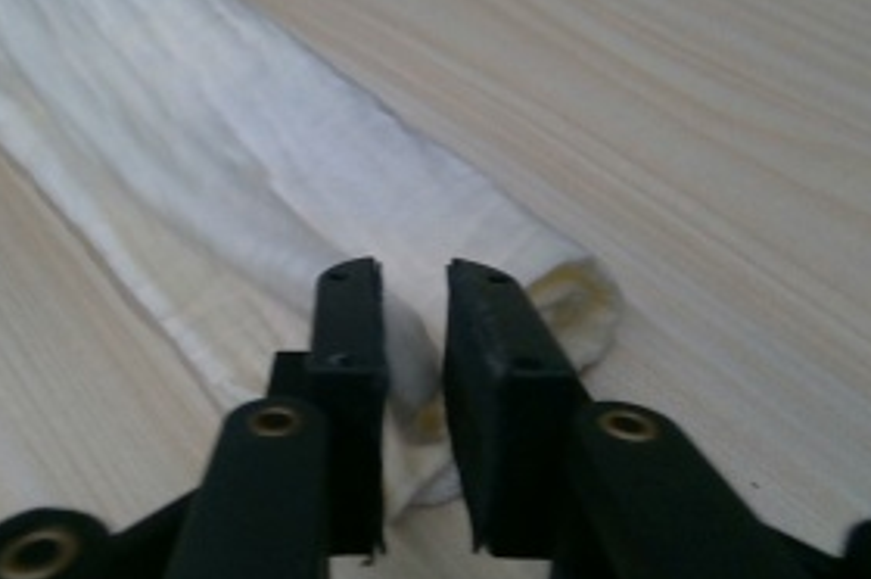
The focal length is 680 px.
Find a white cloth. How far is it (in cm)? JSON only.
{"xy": [222, 163], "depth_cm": 17.5}
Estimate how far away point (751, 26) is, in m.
0.194
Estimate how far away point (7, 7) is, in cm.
22.1
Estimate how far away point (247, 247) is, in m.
0.165
